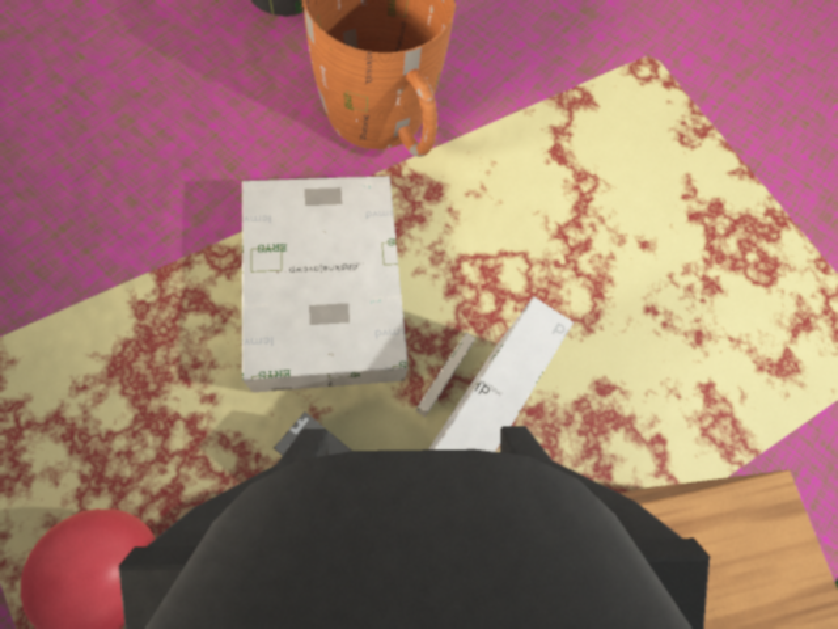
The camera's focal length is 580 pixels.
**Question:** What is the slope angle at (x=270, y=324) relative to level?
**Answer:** approx. 0°

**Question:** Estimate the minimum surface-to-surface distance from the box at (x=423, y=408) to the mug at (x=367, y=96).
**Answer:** approx. 13.2 cm

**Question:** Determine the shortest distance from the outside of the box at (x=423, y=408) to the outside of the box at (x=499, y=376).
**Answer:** approx. 1.4 cm

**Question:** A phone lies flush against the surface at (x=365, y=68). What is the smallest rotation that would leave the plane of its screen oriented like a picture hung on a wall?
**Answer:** approx. 0°

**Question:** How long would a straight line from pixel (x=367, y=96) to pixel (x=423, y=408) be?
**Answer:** approx. 21.5 cm

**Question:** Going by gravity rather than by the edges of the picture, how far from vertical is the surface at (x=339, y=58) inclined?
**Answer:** approx. 0°

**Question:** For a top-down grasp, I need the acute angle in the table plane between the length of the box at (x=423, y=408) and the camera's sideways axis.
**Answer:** approx. 57°

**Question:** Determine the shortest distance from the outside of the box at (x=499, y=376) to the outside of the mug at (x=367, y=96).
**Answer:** approx. 13.7 cm

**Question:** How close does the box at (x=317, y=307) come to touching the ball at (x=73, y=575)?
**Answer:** approx. 9.5 cm

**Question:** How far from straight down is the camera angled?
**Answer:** approx. 21°

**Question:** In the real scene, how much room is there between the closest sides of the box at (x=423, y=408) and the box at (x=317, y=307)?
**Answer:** approx. 1.8 cm

